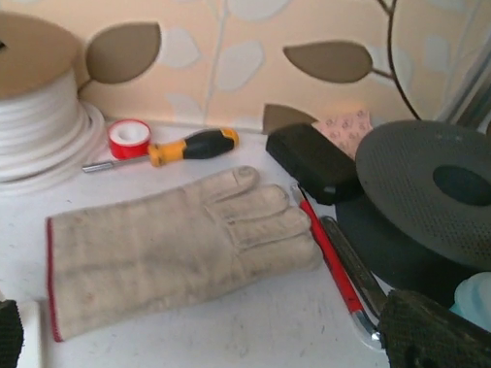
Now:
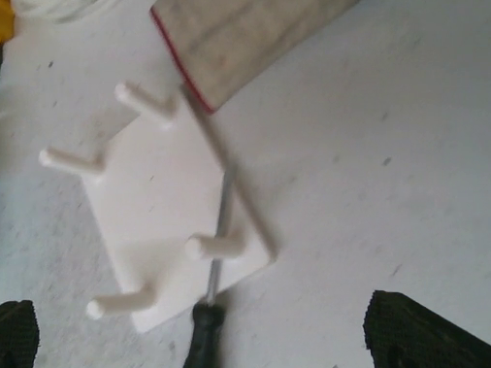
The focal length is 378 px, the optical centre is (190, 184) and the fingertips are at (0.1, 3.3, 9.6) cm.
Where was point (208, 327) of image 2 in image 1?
out of view
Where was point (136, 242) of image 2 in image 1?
out of view
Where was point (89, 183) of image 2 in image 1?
out of view
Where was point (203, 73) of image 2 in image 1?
[68, 300]
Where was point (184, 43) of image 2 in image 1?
[64, 264]
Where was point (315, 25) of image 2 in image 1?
[177, 304]
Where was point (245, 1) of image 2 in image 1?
[130, 257]
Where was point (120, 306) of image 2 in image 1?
out of view
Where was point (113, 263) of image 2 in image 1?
out of view
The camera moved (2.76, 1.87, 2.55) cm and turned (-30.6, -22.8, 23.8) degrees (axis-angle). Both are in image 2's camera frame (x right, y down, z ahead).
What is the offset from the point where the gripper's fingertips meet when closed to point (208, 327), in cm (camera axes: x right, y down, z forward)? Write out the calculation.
Match in image 1: out of view, so can't triangulate
Depth ≈ 25.3 cm
Right of the camera = (x − centre x) × depth ÷ focal length = (208 − 190) × 25.3 ÷ 378 = 1.2 cm
Down from the camera = (y − centre y) × depth ÷ focal length = (327 − 184) × 25.3 ÷ 378 = 9.6 cm
From the fingertips = (right, down, depth) − fingertips = (1.2, 9.6, 25.3) − (0.1, 3.3, 9.6) = (1.1, 6.3, 15.7) cm
Is that point where the fingertips would close? no
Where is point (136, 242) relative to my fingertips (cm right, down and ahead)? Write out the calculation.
Match in image 1: out of view, so can't triangulate
Depth ≈ 29.9 cm
Right of the camera = (x − centre x) × depth ÷ focal length = (136 − 190) × 29.9 ÷ 378 = -4.3 cm
Down from the camera = (y − centre y) × depth ÷ focal length = (242 − 184) × 29.9 ÷ 378 = 4.6 cm
From the fingertips = (right, down, depth) − fingertips = (-4.3, 4.6, 29.9) − (0.1, 3.3, 9.6) = (-4.4, 1.3, 20.3) cm
Is that point where the fingertips would close? no
